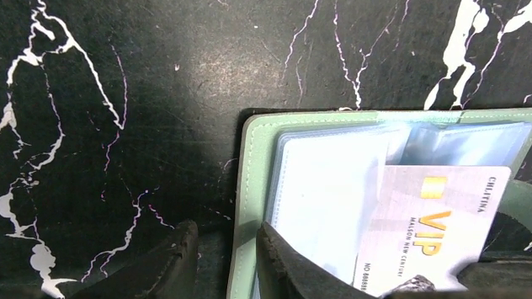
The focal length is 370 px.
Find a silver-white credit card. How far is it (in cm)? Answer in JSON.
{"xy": [438, 200], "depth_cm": 15.7}
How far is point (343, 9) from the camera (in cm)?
12.2
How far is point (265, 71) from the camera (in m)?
0.12
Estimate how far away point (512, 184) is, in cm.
19.6
